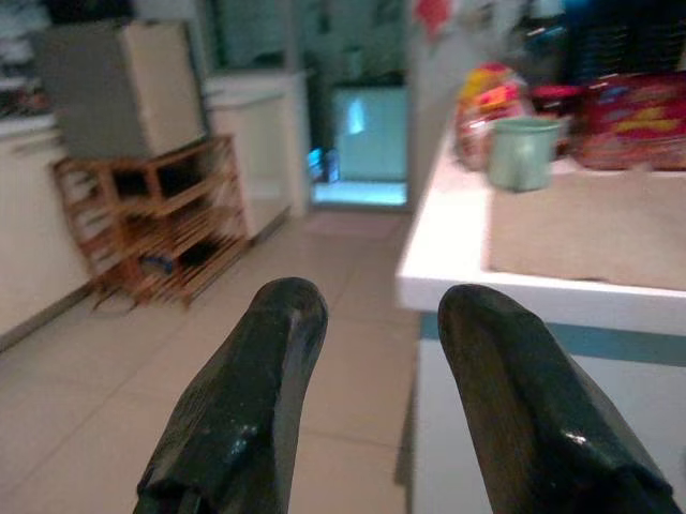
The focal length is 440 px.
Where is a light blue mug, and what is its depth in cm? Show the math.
Location: (525, 141)
Opposite edges: (491, 149), (553, 158)
Apparent size = sqrt((553 - 491)^2 + (158 - 149)^2) = 63 px
Physical size: about 7.5 cm
Depth = focal length * physical size / apparent size = 440 * 7.5 / 63 = 52.4 cm
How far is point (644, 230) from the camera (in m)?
0.425
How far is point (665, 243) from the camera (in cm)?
39.8
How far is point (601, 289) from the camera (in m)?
0.332
